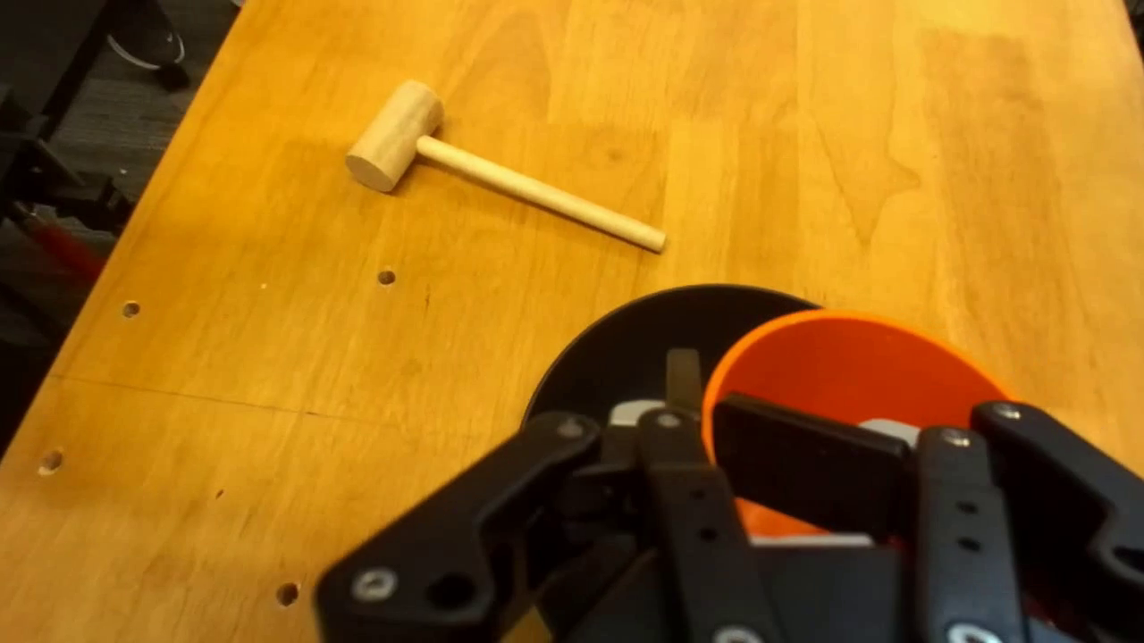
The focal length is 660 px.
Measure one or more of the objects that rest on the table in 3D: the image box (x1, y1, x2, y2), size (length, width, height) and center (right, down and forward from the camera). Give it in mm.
1. wooden mallet: [346, 80, 666, 253], [167, 64, 29], [-34, -71, 359] mm

